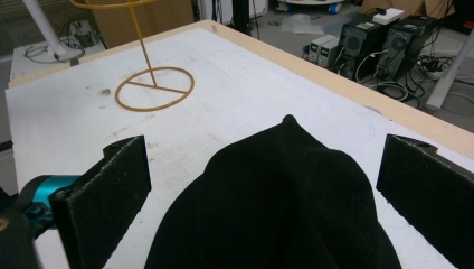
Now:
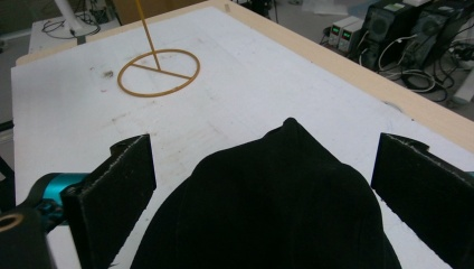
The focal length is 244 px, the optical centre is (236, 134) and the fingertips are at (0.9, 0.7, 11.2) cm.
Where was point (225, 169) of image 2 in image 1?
[238, 158]
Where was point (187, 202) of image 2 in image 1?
[205, 190]
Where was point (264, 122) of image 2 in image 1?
[259, 129]
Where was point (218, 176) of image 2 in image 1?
[232, 164]
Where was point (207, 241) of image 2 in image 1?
[228, 219]
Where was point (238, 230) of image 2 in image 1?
[256, 204]
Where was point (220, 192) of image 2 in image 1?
[236, 176]
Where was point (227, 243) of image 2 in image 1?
[247, 217]
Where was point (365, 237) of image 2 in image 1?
[360, 208]
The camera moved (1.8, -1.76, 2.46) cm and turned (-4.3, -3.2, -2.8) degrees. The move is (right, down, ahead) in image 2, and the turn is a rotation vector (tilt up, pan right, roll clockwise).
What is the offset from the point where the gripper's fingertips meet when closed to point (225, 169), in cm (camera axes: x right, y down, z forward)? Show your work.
Same point in image 1: (238, 158)
Lens distortion: small
Without the rotation = (238, 158) rotated by (4.3, 3.2, 2.8) degrees = (251, 140)
Shift in y = 140 − 169 = -29 px
Pixels from centre = 140 − 134 = 6 px
Depth = (focal length × move down − pixels from centre × move ahead) ÷ shift = (244 × (-1.76) − 6 × 2.46) ÷ (-29) = (-429.44 − 14.76) ÷ (-29) = -444.2 ÷ (-29) = 15.3 cm
Right of the camera = (x − centre x) × depth ÷ focal length = (225 − 236) × 15.3 ÷ 244 = -0.7 cm
Down from the camera = (y − centre y) × depth ÷ focal length = (169 − 134) × 15.3 ÷ 244 = 2.2 cm
From the fingertips = (right, down, depth) − fingertips = (-0.7, 2.2, 15.3) − (0.9, 0.7, 11.2) = (-1.6, 1.5, 4.1) cm
If I closed now, would that point be between the fingertips? no
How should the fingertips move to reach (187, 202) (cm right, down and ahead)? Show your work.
Same point in image 1: (205, 190)
Lens distortion: small
Without the rotation = (205, 190) rotated by (4.3, 3.2, 2.8) degrees = (217, 170)
Shift in y = 170 − 202 = -32 px
Pixels from centre = 170 − 134 = 36 px
Depth = (focal length × move down − pixels from centre × move ahead) ÷ shift = (244 × (-1.76) − 36 × 2.46) ÷ (-32) = (-429.44 − 88.56) ÷ (-32) = -518 ÷ (-32) = 16.2 cm
Right of the camera = (x − centre x) × depth ÷ focal length = (187 − 236) × 16.2 ÷ 244 = -3.3 cm
Down from the camera = (y − centre y) × depth ÷ focal length = (202 − 134) × 16.2 ÷ 244 = 4.5 cm
From the fingertips = (right, down, depth) − fingertips = (-3.3, 4.5, 16.2) − (0.9, 0.7, 11.2) = (-4.2, 3.8, 5.0) cm
If I closed now, would that point be between the fingertips? no
